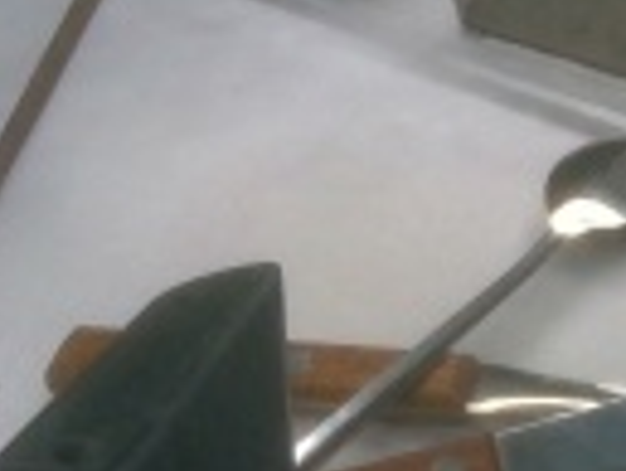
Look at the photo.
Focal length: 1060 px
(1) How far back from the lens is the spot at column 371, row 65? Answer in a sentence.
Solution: From the viewpoint of this photo, the spot at column 371, row 65 is 0.325m away.
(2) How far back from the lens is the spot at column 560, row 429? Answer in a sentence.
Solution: From the viewpoint of this photo, the spot at column 560, row 429 is 0.190m away.
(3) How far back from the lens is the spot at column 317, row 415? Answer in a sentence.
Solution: From the viewpoint of this photo, the spot at column 317, row 415 is 0.227m away.
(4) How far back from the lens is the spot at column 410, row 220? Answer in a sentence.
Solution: From the viewpoint of this photo, the spot at column 410, row 220 is 0.267m away.
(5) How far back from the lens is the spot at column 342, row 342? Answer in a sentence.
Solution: From the viewpoint of this photo, the spot at column 342, row 342 is 0.242m away.
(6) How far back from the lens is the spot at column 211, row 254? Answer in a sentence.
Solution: From the viewpoint of this photo, the spot at column 211, row 254 is 0.279m away.
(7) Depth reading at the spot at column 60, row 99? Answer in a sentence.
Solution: The spot at column 60, row 99 is at a depth of 0.358m.
